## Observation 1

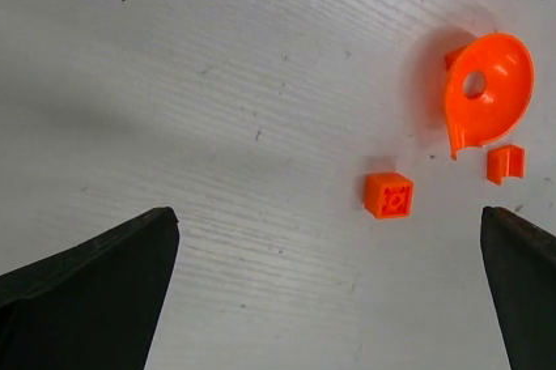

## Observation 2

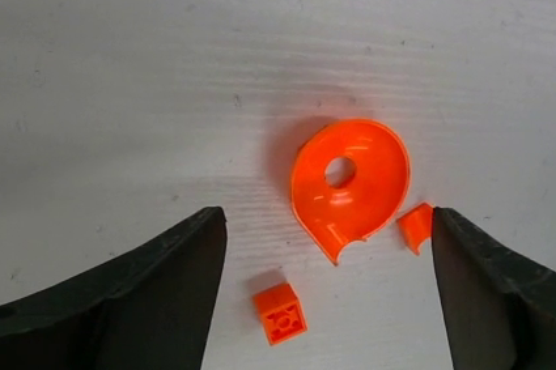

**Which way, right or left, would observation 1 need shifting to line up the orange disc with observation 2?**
Left

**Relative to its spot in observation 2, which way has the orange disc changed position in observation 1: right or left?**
Right

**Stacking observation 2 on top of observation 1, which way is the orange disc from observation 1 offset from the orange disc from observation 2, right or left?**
Right

